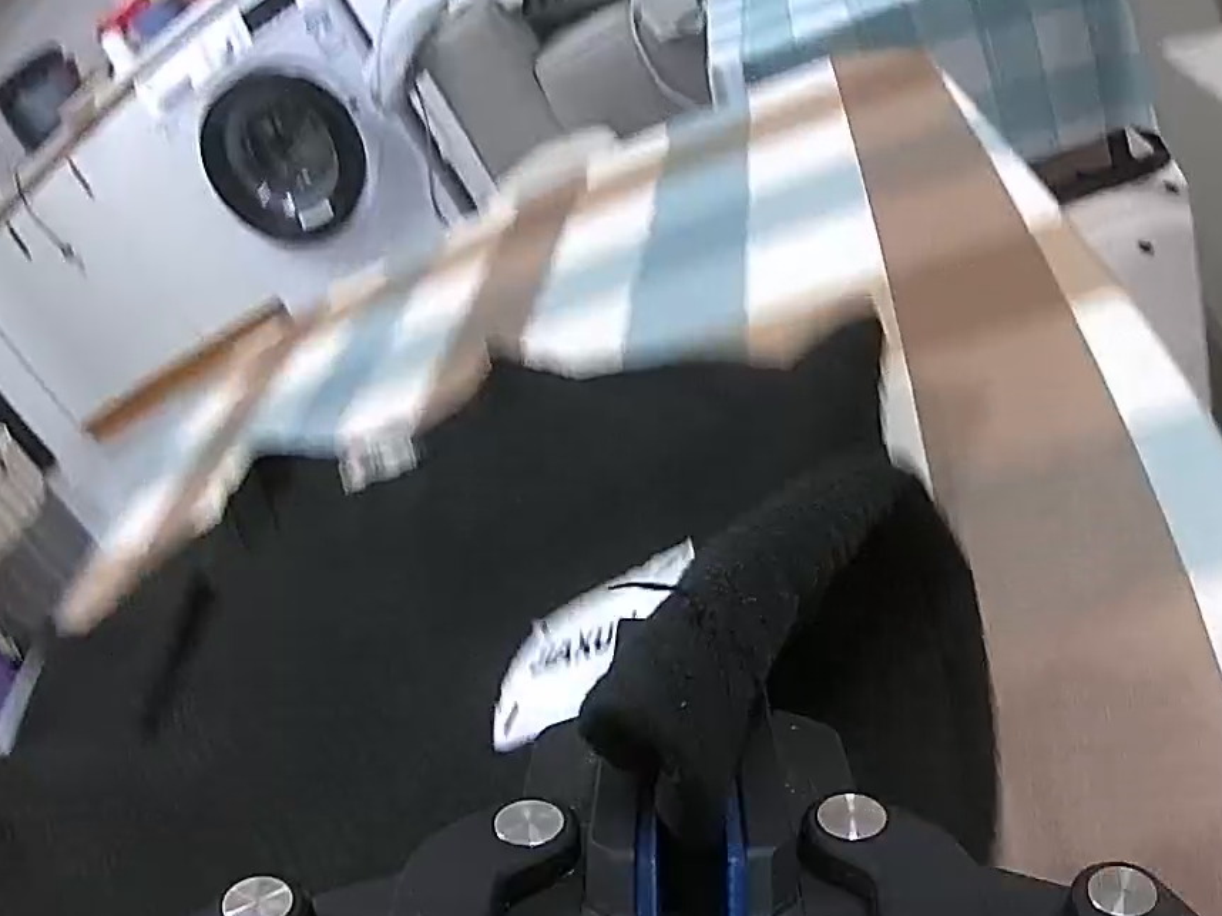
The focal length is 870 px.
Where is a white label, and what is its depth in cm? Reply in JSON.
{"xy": [568, 651], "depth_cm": 26.8}
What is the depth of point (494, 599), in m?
0.309
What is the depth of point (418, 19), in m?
1.672
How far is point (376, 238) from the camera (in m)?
2.139
